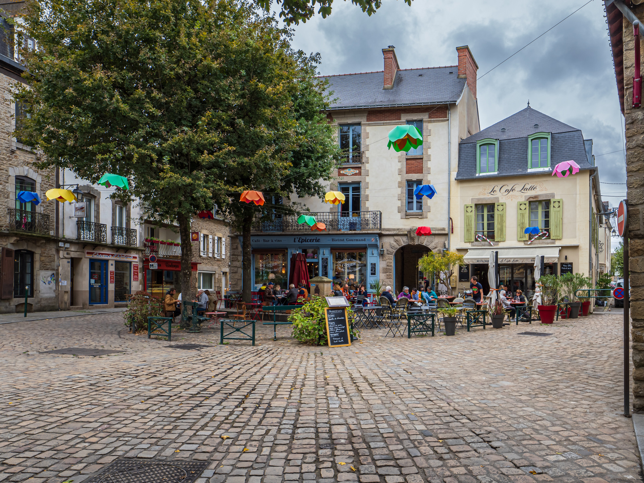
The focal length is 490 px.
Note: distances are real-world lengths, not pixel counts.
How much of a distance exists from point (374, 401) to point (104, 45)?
37.7ft

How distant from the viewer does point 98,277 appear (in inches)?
1025

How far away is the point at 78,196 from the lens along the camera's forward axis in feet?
77.3

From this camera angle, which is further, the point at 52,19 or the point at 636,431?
the point at 52,19

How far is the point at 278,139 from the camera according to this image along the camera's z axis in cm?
1479

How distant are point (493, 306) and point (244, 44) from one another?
10348 millimetres

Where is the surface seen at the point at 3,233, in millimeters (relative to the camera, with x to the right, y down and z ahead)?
(-12726, -330, 19750)

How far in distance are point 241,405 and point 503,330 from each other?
10.2 meters

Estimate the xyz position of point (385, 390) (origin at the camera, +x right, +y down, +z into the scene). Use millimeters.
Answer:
(823, 1933, 6430)

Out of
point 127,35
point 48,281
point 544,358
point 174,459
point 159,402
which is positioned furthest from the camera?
point 48,281

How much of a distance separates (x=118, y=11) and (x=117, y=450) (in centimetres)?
1179

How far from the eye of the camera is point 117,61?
1322cm

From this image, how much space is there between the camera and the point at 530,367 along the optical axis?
26.2ft

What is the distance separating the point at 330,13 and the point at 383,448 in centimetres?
436

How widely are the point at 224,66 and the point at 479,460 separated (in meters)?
12.2

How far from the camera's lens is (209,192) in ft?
42.2

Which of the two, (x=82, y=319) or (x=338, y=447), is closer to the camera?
(x=338, y=447)

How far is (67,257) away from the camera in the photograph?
23469mm

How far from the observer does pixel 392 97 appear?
81.4 ft

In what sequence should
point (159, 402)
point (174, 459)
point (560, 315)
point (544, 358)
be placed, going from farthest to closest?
point (560, 315), point (544, 358), point (159, 402), point (174, 459)

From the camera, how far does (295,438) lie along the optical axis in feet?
14.7

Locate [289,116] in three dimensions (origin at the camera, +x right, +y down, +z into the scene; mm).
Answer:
(-1138, -4313, 17125)

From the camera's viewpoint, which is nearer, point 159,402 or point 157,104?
point 159,402
